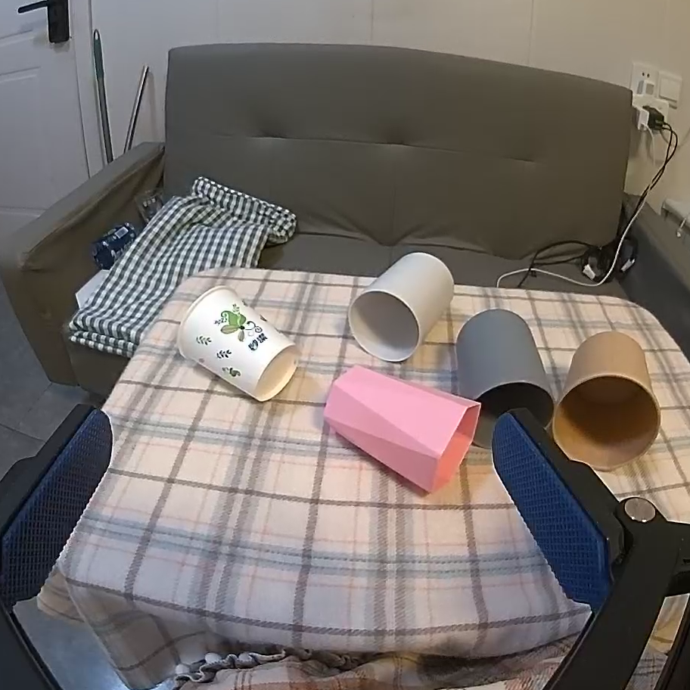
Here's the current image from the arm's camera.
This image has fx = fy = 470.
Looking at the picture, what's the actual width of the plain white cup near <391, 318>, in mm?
62 mm wide.

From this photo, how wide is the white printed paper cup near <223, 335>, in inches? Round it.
About 2 in, judging by the image.

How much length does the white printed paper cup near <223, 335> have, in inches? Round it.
4 in, roughly.

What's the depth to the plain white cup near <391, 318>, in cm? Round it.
Roughly 42 cm from the viewpoint.

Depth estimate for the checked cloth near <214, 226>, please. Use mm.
About 978 mm.

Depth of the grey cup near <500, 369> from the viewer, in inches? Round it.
It's 12 in away.

